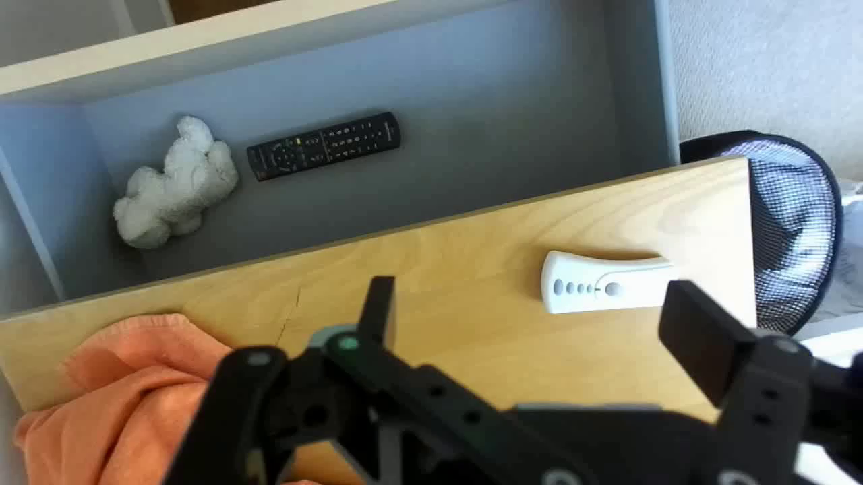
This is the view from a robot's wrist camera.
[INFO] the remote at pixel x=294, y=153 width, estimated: 0.048 metres.
